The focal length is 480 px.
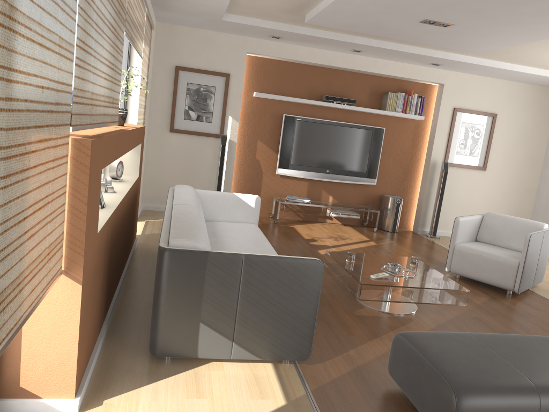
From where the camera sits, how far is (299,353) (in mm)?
2716

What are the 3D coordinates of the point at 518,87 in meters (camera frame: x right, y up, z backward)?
(3.77, 1.84, -7.36)

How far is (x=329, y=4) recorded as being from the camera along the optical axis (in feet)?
14.3

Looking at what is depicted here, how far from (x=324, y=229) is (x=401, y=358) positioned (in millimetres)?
4344

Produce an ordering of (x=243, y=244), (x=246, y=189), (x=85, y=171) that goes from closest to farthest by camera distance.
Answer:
(x=85, y=171)
(x=243, y=244)
(x=246, y=189)

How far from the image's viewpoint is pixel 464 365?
2.27 metres

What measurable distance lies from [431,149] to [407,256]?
2.20 meters

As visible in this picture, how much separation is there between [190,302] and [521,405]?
1.65m

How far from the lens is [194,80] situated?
21.1 feet

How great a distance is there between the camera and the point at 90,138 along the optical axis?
2020mm

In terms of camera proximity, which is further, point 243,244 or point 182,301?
point 243,244

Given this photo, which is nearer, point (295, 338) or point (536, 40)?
point (295, 338)

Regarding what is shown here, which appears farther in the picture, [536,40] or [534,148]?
[534,148]

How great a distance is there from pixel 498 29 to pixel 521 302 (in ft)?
8.53

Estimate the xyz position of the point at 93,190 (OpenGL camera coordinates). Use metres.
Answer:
(-0.79, 0.07, -2.06)

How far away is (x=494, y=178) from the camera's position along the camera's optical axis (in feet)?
24.9

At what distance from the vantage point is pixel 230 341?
2622 mm

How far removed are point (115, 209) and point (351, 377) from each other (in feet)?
5.67

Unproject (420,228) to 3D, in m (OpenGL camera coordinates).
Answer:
(2.29, -0.36, -7.49)

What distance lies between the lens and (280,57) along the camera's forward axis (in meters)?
6.61

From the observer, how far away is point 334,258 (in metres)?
4.11

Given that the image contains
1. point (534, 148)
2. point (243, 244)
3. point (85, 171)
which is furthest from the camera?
point (534, 148)

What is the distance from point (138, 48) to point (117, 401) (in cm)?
305
